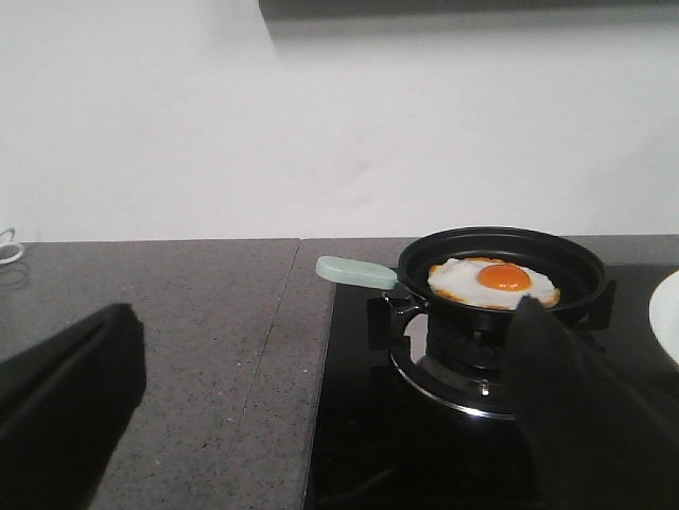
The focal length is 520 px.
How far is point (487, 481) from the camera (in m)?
0.340
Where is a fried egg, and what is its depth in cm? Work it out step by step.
Pixel: (482, 282)
Edges: (429, 276), (559, 291)
Size in pixels = √((559 - 429)² + (291 - 276)²) = 131 px
Real size ≈ 10.7 cm
Distance = focal length · real size / size in pixels = 520 · 10.7 / 131 = 42.5 cm
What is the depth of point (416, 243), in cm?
48.8
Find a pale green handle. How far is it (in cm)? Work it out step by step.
Pixel: (337, 270)
Edges: (316, 266), (395, 279)
Size in pixels = √((395 - 316)² + (279 - 266)²) = 80 px
Real size ≈ 6.3 cm
Distance = focal length · real size / size in pixels = 520 · 6.3 / 80 = 41.0 cm
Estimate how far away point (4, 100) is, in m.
0.682
